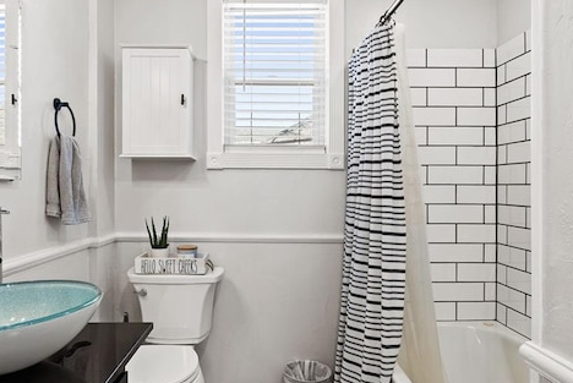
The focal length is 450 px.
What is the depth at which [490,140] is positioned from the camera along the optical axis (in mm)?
2490

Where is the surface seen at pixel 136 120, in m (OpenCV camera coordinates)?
(-0.78, -0.37, 2.28)

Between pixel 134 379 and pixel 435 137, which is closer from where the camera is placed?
pixel 134 379

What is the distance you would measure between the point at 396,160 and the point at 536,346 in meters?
0.97

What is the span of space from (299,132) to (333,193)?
0.40m

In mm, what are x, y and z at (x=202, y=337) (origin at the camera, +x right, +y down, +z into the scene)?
(-438, 757, 2295)

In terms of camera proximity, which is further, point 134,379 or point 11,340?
point 134,379

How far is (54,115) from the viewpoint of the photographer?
1.84 metres

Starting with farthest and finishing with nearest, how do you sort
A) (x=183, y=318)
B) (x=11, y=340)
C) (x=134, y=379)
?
(x=183, y=318) > (x=134, y=379) > (x=11, y=340)

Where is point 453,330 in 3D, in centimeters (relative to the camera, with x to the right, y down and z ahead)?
(87, 73, 240)

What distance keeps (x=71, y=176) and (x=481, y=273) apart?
2.15 m

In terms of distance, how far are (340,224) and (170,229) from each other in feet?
3.16

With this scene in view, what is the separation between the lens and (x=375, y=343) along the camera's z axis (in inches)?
73.7

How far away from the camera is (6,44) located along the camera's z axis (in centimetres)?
145

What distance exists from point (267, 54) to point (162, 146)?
32.0 inches

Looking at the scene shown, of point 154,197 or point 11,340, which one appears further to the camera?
point 154,197

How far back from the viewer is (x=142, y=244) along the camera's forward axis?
2.49 meters

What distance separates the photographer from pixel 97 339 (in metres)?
1.17

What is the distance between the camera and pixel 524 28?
90.3 inches

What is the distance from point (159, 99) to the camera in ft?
7.48

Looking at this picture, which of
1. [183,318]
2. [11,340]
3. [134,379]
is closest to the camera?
[11,340]

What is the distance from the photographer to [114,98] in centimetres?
247

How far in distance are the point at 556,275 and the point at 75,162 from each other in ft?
5.76
